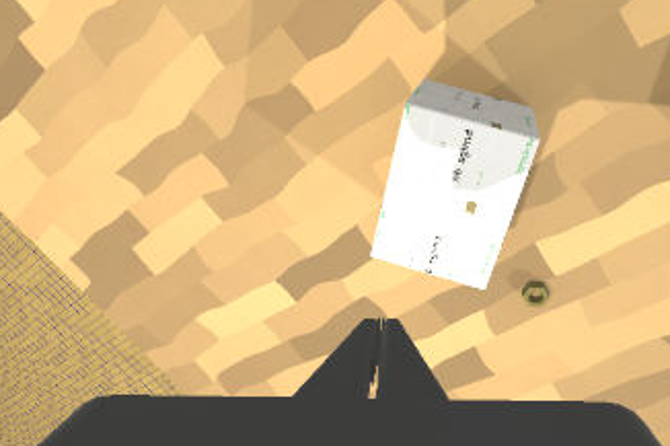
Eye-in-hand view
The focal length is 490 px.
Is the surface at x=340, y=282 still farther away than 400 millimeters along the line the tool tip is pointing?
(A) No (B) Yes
(A)

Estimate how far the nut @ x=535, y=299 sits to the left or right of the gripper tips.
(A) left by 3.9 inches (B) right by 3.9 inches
(B)

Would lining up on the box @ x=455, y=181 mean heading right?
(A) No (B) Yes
(B)

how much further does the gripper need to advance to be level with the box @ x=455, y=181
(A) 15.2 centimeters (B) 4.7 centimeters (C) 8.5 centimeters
(C)

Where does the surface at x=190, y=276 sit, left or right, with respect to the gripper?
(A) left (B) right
(A)

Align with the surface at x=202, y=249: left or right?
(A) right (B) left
(B)

